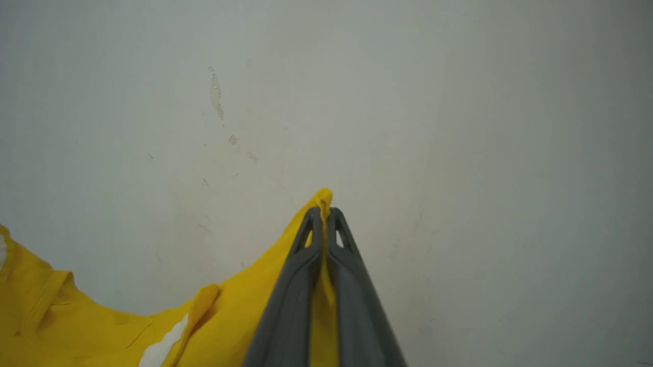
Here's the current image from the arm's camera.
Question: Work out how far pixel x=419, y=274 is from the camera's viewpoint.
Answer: I'd estimate 42.1 cm.

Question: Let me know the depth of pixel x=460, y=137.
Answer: About 37.7 cm.

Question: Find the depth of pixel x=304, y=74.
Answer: About 40.1 cm.

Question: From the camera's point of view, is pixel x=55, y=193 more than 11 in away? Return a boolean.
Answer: true

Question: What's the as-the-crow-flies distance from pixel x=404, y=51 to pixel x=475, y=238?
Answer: Around 31.0 cm, point to point.

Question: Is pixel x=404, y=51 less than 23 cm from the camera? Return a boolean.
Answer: false

